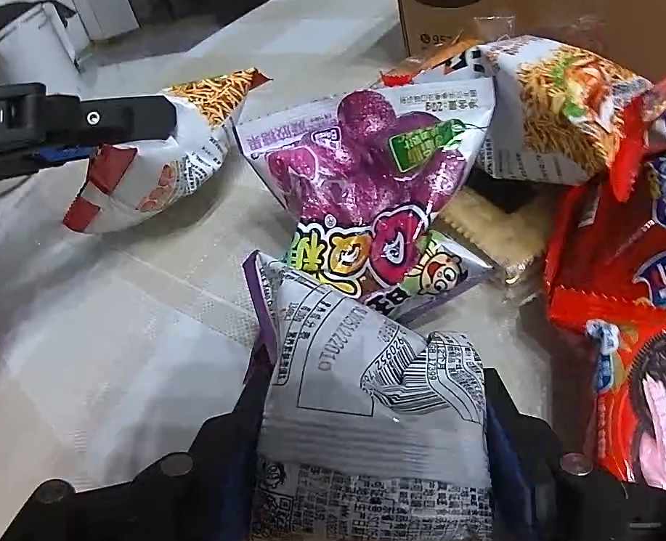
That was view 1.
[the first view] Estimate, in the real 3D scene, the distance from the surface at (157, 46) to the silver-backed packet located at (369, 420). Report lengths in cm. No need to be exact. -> 288 cm
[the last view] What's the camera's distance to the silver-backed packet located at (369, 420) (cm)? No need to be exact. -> 9 cm
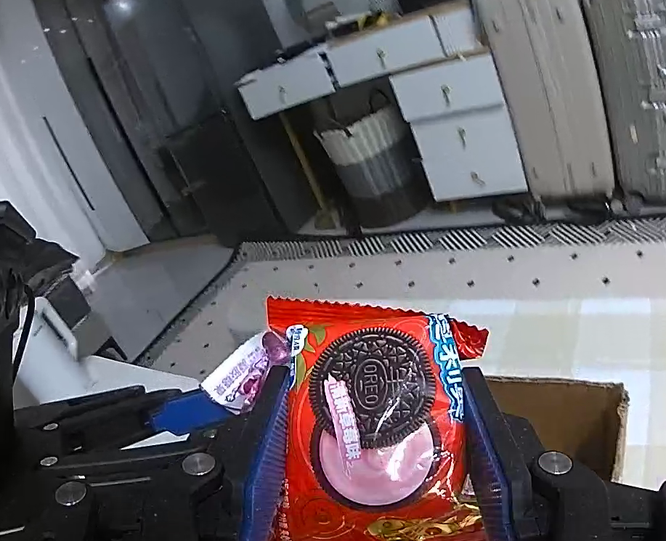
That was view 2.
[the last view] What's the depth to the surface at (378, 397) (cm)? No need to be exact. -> 10 cm
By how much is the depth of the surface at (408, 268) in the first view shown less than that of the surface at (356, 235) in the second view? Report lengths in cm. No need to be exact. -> 195 cm
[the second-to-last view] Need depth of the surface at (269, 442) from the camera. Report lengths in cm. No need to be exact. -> 9 cm
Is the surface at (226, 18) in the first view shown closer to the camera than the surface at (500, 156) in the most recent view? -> no
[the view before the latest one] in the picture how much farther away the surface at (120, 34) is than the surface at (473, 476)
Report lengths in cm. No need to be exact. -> 278 cm
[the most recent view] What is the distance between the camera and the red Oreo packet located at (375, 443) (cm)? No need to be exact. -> 9 cm
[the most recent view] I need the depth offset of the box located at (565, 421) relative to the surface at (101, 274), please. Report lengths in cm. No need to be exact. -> -315 cm
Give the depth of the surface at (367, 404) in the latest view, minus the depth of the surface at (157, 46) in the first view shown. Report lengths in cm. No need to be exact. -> -225 cm
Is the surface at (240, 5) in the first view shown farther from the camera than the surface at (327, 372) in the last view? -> yes
